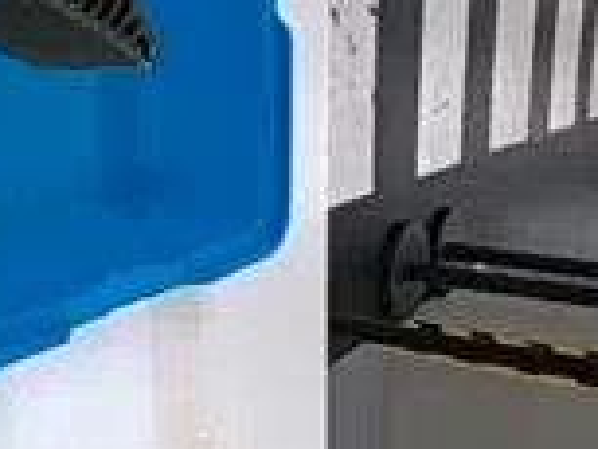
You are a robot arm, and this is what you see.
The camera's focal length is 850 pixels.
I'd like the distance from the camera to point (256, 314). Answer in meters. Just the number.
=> 0.59
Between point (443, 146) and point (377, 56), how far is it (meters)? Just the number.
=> 0.62
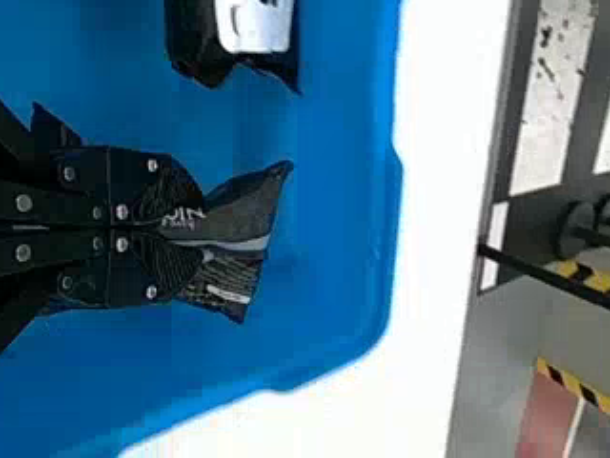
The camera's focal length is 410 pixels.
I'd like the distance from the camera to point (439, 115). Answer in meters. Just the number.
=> 0.32
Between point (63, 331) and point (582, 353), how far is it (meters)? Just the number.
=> 2.57
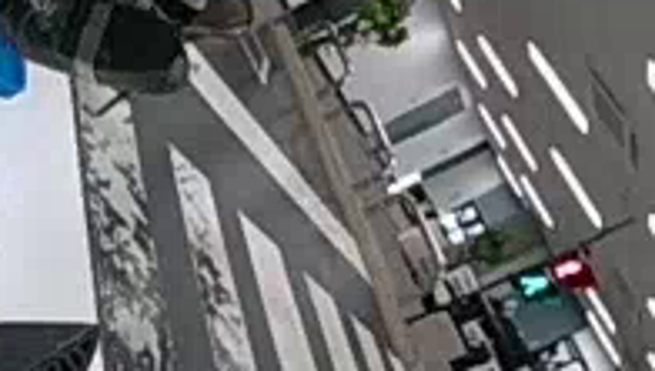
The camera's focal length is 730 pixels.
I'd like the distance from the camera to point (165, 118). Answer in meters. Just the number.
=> 3.66
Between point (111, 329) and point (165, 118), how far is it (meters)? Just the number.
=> 1.60
